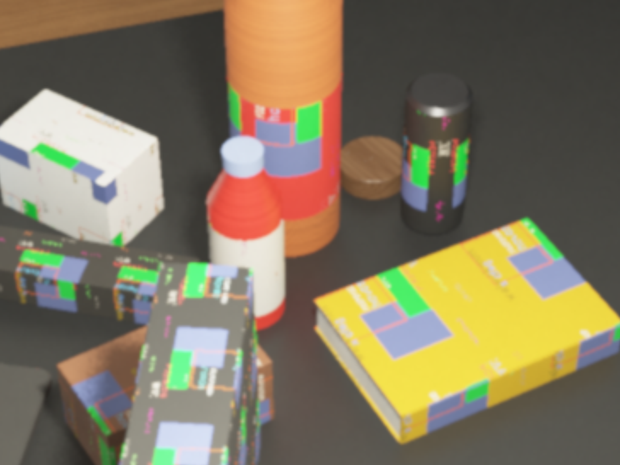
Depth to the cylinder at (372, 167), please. The cylinder at (372, 167) lies at roughly 1.46 meters from the camera.
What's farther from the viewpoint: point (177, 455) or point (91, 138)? Comparing point (91, 138) and point (177, 455), the more distant object is point (91, 138).
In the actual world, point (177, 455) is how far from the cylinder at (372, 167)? From point (177, 455) to the cylinder at (372, 167) it is 0.54 meters.
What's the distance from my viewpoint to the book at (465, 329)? The scene depth at the book at (465, 329) is 1.30 meters.
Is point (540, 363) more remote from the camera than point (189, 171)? No.
